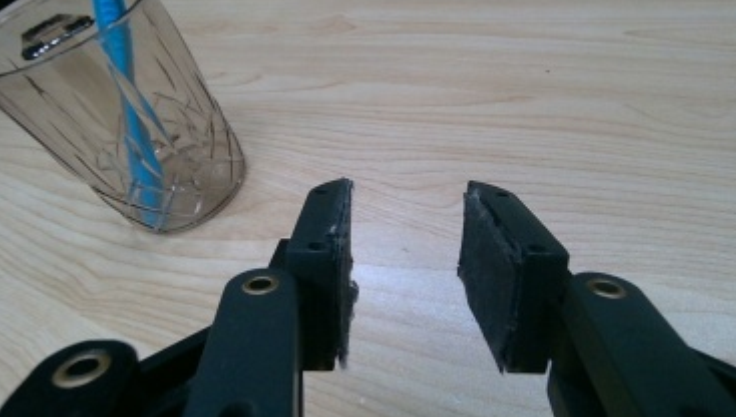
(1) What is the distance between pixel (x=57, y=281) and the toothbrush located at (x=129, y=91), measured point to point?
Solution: 4.8 inches
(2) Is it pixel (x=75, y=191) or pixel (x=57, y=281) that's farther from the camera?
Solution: Pixel (x=75, y=191)
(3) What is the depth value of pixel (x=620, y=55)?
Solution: 9.1 inches
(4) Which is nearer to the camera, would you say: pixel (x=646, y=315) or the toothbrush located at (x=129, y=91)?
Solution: Pixel (x=646, y=315)
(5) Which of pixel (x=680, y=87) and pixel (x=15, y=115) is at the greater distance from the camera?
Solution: Pixel (x=680, y=87)
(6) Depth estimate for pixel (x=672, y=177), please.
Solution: 7.0 inches
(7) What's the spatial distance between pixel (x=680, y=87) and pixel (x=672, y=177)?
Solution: 2.3 inches
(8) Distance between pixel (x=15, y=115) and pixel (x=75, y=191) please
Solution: 4.8 inches
